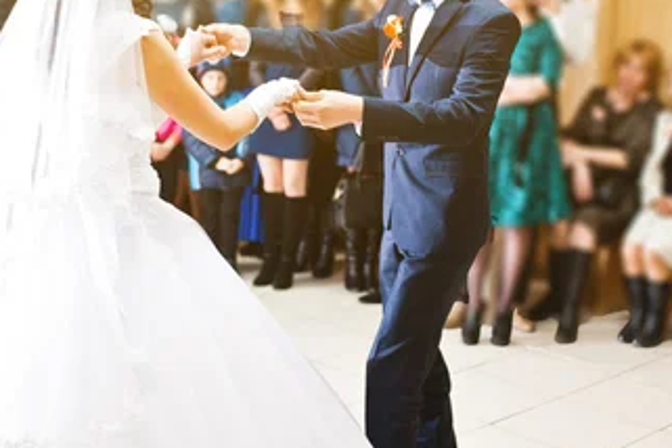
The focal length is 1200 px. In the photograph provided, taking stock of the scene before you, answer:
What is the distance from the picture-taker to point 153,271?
2238 mm

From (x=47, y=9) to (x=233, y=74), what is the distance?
262 cm

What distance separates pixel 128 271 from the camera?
2.22 m

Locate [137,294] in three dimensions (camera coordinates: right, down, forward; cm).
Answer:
(-36, 13, 221)

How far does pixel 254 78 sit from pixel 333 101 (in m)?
2.62

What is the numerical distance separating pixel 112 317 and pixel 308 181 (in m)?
3.09

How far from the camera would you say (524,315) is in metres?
4.84

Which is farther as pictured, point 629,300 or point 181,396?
point 629,300

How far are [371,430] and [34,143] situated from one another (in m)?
1.00

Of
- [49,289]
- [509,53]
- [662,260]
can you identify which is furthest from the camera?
[662,260]

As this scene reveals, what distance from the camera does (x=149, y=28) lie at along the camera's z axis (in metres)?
2.21

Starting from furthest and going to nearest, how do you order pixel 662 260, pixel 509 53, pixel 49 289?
pixel 662 260 > pixel 509 53 > pixel 49 289

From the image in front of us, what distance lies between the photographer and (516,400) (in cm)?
390

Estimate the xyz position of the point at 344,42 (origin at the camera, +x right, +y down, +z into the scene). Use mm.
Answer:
(20, -431, 2858)

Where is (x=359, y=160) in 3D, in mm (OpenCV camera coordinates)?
(89, -247, 4647)

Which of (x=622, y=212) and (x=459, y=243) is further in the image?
(x=622, y=212)

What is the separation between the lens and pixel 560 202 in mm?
4897

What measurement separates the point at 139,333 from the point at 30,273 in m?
0.22

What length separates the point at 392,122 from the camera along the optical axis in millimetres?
2394

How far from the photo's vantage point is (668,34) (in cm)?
499

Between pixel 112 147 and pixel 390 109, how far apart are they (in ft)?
1.84

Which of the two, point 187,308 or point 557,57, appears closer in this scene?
point 187,308

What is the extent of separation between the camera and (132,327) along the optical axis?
218 cm
